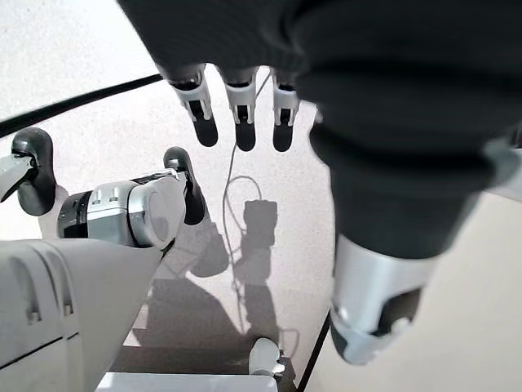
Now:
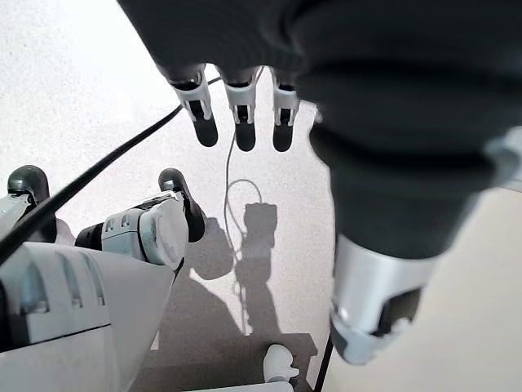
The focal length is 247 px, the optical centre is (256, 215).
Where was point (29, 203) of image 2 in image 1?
[31, 166]
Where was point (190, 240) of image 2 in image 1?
[186, 222]
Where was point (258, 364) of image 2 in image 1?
[244, 356]
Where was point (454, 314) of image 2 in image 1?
[450, 327]
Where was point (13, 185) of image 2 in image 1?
[17, 146]
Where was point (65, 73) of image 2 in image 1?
[81, 36]
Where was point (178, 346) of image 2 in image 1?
[166, 328]
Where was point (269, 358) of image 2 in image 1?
[256, 351]
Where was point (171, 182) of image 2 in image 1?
[176, 161]
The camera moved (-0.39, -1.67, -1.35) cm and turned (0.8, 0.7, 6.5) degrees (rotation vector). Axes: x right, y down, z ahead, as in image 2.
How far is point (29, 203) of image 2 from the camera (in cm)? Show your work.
Same point in image 1: (31, 166)
Lens distortion: small
Corrected for the turn = (31, 166) rotated by (-0.8, -0.7, -6.5) degrees = (22, 195)
Parallax in y = 195 - 203 = -8 px, too small to triangulate
Estimated depth ≈ 53.1 cm
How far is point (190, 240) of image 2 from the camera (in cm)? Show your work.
Same point in image 1: (186, 222)
Lens distortion: small
Corrected for the turn = (186, 222) rotated by (-0.8, -0.7, -6.5) degrees = (184, 234)
Parallax in x = 184 - 190 = -6 px, too small to triangulate
Estimated depth ≈ 65.9 cm
